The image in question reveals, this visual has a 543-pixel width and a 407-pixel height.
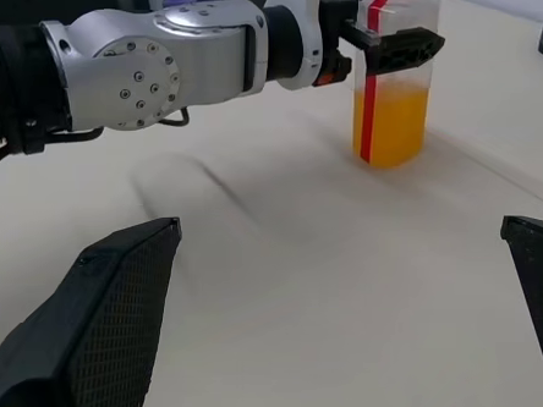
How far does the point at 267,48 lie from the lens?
0.307 m

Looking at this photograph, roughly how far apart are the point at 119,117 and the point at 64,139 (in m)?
0.035

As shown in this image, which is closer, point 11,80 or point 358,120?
point 11,80

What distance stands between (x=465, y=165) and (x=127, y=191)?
0.926 ft

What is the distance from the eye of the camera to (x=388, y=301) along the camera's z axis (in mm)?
289

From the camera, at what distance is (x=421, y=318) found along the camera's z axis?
0.276 meters

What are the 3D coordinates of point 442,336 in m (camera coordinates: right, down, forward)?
(0.095, 0.074, 0.265)

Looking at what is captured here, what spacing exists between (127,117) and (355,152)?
20.7cm

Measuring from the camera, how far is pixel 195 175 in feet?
1.355

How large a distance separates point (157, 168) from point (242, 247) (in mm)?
134

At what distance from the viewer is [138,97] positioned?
0.906ft

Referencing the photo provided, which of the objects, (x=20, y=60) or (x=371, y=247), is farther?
(x=371, y=247)

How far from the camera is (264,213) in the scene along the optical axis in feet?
1.202

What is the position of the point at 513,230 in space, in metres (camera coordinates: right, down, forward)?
(0.051, 0.006, 0.099)

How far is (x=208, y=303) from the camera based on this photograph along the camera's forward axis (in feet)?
0.976

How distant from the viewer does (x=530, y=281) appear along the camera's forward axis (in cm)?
9.2

